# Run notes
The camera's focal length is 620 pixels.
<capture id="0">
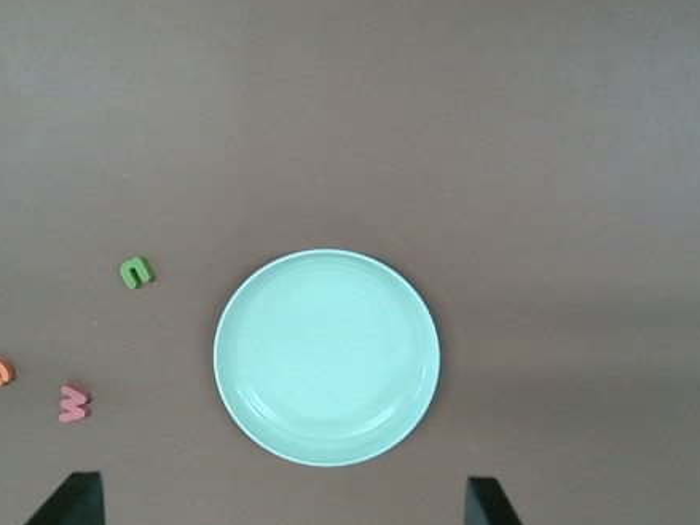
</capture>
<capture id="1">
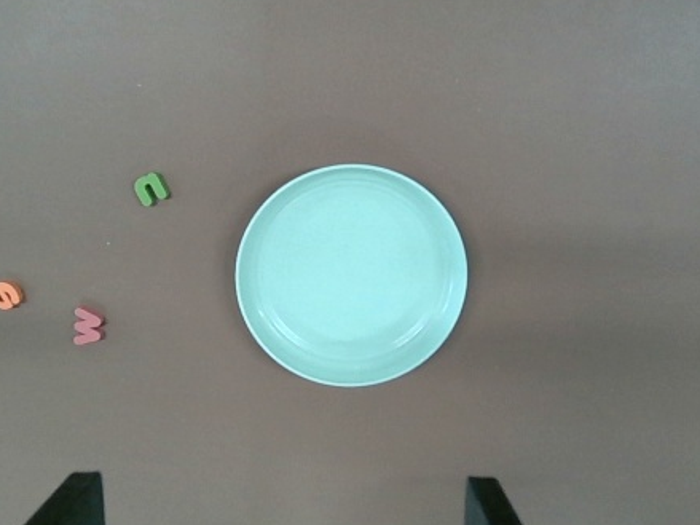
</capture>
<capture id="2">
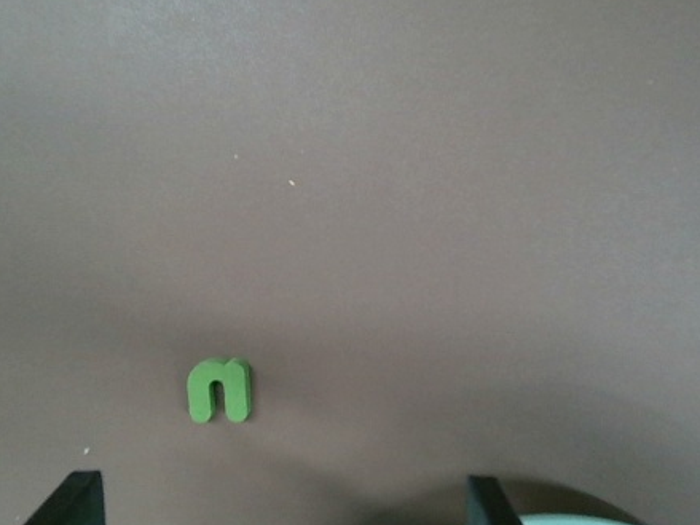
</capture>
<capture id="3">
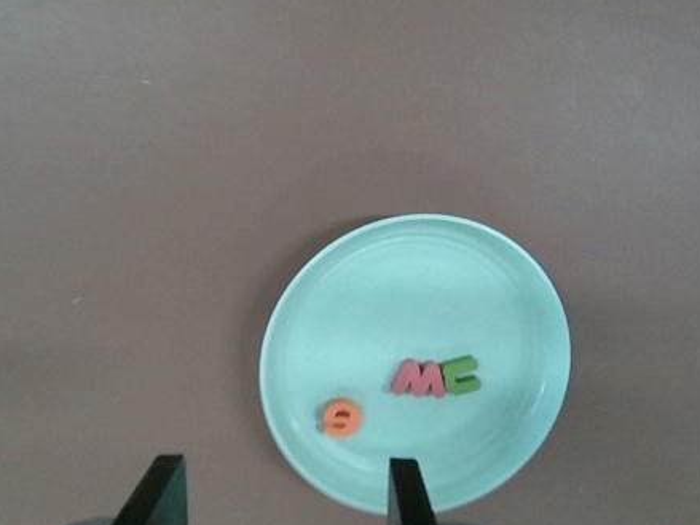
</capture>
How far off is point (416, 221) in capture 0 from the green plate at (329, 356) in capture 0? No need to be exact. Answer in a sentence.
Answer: The green plate at (329, 356) in capture 0 and point (416, 221) in capture 0 sit about 15 cm from each other.
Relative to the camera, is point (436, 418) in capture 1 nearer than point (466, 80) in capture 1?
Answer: Nope.
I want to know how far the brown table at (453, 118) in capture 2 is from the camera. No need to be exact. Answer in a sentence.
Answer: The brown table at (453, 118) in capture 2 lies at roughly 23 cm from the camera.
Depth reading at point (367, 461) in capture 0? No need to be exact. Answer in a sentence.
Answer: Along the camera's viewing axis, point (367, 461) in capture 0 is 58 cm out.
